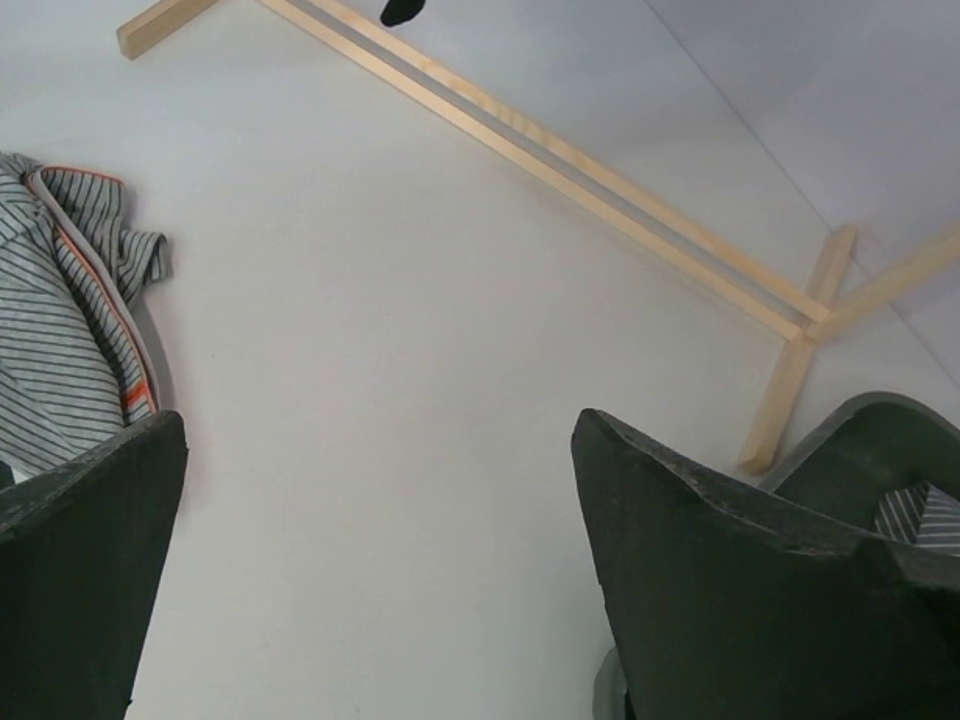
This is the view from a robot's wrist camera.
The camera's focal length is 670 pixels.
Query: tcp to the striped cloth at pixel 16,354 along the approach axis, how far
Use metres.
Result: Approx. 0.171 metres.
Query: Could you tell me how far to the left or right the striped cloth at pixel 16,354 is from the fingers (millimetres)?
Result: Around 223 millimetres left.
